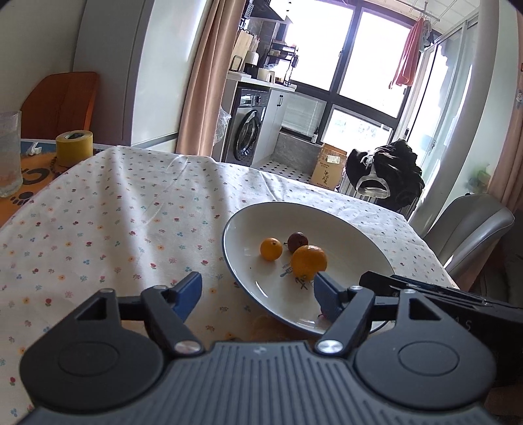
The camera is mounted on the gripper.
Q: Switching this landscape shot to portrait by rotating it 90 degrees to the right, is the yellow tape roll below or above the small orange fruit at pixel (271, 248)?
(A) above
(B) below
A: (A)
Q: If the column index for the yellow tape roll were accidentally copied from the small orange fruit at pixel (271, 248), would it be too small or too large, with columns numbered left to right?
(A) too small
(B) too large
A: (B)
